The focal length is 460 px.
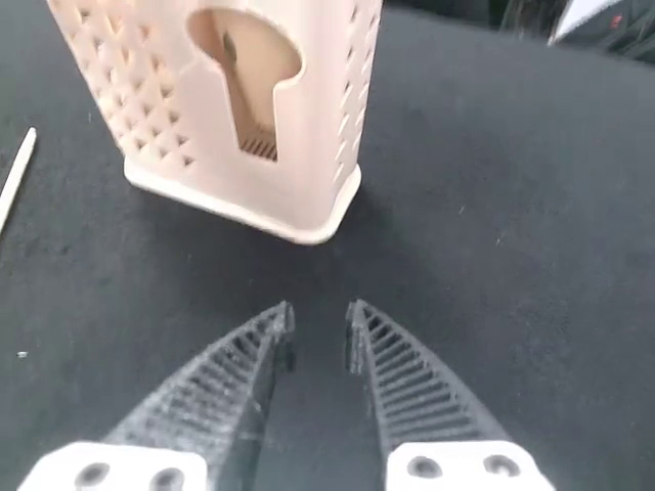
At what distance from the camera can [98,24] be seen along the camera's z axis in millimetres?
197

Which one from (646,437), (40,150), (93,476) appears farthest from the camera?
(40,150)

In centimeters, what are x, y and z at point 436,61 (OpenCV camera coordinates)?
(8.6, -13.3, 34.9)

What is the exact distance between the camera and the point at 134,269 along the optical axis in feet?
0.798

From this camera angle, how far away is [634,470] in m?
0.200

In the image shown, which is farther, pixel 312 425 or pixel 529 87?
pixel 529 87

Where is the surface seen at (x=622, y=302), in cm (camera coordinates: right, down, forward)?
(15.4, 3.2, 23.8)

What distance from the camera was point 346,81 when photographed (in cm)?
20.1

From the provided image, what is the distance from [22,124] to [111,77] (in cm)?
11.3

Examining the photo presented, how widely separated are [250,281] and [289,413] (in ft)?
0.224

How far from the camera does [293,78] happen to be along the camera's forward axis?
0.187 m

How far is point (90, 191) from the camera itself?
266 mm

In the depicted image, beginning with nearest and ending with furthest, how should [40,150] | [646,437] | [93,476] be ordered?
[93,476] → [646,437] → [40,150]

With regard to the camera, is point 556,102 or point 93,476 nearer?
point 93,476

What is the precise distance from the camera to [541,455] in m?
0.202

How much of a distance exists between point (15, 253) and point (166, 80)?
12.7cm

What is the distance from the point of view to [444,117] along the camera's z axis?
30.5 centimetres

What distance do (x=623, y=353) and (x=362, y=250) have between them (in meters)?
0.136

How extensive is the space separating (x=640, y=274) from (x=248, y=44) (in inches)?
8.98

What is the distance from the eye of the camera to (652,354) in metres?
0.225

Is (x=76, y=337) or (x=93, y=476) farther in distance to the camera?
(x=76, y=337)

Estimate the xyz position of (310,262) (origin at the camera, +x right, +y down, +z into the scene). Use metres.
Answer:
(-0.006, 0.013, 0.247)

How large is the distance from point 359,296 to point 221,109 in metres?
0.113
